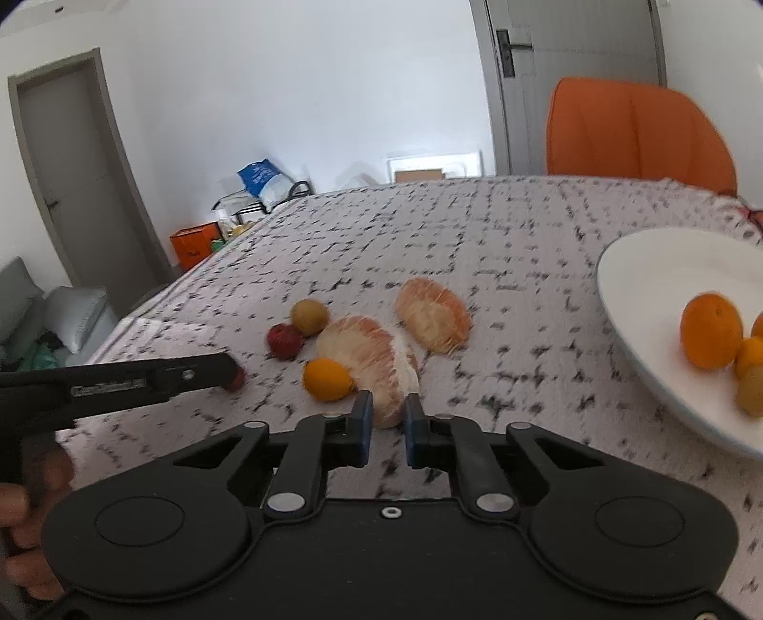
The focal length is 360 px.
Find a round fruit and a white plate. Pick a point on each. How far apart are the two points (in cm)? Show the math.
Round fruit: pixel (327, 379), depth ≈ 18.2 cm
White plate: pixel (650, 274), depth ≈ 19.3 cm
Offset across the image ≈ 21.7 cm
Depth offset = 19.3 - 18.2 = 1.1 cm
Total distance = sqrt(offset across the image^2 + depth offset^2) = sqrt(21.7^2 + 1.1^2) = 21.7 cm
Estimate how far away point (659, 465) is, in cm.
11.4
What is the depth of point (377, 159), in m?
1.702
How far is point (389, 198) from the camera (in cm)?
46.6
